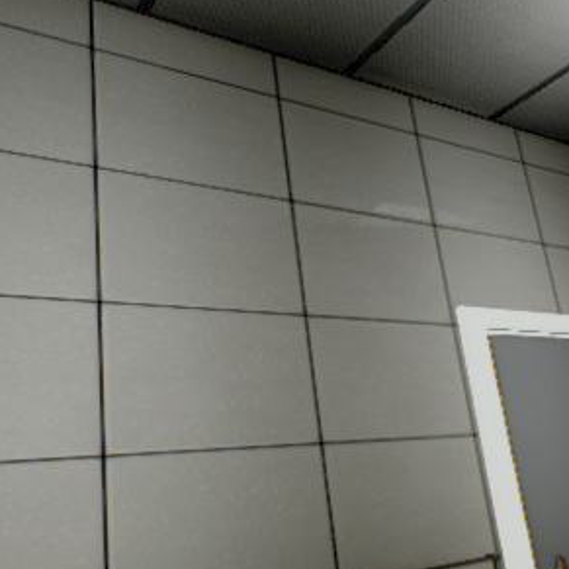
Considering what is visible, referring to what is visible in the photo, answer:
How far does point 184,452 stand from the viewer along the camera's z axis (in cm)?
199

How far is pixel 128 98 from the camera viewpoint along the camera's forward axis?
2300 millimetres

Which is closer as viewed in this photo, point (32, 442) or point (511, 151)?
point (32, 442)

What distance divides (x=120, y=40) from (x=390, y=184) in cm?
134

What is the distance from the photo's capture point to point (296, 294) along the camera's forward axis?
244cm

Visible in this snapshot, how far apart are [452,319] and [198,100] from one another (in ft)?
4.83

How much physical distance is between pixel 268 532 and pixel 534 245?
2196mm

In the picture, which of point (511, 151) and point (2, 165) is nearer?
point (2, 165)

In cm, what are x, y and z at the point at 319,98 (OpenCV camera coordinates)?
(15, -84, 287)

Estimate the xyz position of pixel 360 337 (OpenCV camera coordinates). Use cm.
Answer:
(30, 22, 255)

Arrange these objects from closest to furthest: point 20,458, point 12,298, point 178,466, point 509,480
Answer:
point 20,458, point 12,298, point 178,466, point 509,480

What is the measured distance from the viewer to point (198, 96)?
2.49 m

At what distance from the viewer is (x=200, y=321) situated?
7.12 feet

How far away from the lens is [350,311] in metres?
2.57

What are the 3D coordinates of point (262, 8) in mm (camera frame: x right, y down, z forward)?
(-94, -1085, 2503)

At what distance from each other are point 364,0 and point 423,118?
0.85 metres

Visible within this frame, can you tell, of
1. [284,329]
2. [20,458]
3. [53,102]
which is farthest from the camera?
[284,329]

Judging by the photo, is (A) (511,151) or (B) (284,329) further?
(A) (511,151)

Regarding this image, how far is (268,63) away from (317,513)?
1.87 meters

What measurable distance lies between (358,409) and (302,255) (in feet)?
2.12

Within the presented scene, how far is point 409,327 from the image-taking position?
2723 mm

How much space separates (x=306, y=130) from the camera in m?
2.76

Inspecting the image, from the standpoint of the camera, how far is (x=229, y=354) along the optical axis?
2.19 metres
